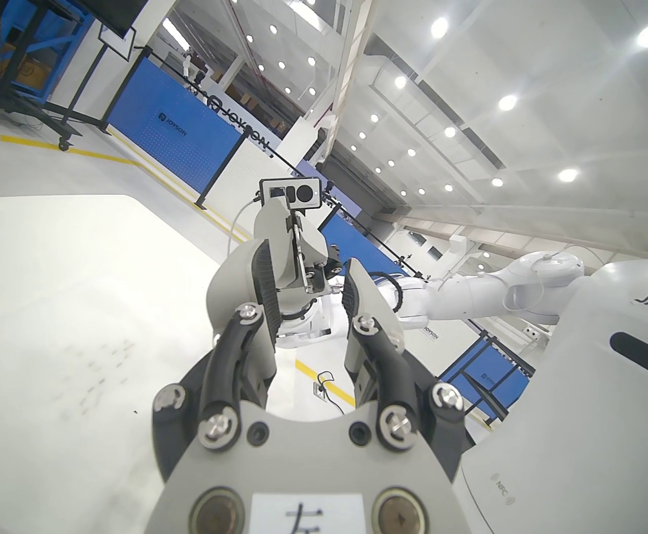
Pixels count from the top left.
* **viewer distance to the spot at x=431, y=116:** 418 cm.
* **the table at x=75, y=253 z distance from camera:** 36 cm.
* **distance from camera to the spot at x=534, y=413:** 31 cm.
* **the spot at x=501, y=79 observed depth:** 280 cm.
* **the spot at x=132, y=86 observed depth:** 280 cm.
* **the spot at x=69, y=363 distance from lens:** 24 cm.
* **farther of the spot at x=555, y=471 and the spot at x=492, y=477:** The spot at x=492, y=477.
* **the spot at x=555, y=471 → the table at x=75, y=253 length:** 72 cm.
